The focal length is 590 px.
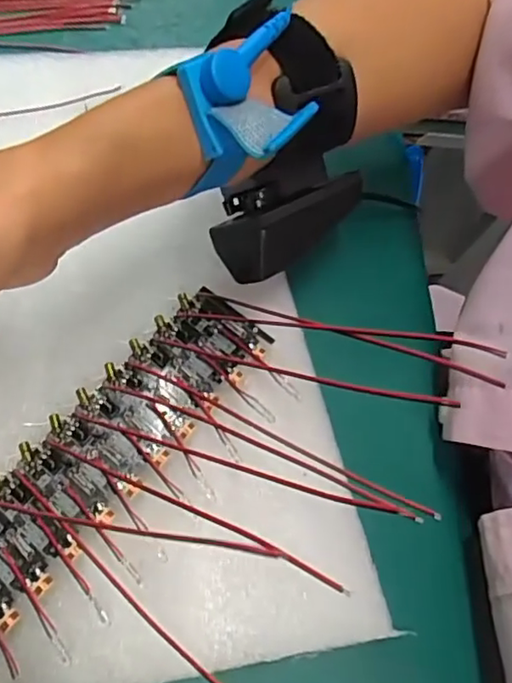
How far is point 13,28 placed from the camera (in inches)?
13.23

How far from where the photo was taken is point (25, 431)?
0.741ft

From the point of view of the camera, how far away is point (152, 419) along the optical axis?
237mm

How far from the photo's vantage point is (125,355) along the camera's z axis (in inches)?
9.74

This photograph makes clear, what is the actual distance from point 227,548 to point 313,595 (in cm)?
3.6

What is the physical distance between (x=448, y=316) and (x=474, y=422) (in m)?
0.207

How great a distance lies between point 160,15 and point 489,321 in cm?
27.3

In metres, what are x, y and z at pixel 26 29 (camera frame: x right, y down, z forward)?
(-0.141, -0.188, 0.337)

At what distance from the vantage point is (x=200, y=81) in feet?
0.622

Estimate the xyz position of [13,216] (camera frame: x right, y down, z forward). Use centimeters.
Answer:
(-6.7, -3.4, 15.0)

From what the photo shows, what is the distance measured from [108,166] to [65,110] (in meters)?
0.163

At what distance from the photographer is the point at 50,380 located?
23.7 cm

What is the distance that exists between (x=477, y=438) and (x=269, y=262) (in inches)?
4.20

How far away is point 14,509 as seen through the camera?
0.686 feet

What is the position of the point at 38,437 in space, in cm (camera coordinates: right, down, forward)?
(-8.9, 3.9, 22.5)

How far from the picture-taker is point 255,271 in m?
0.253

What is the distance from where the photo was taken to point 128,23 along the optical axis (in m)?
0.361

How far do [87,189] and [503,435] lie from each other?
6.89 inches
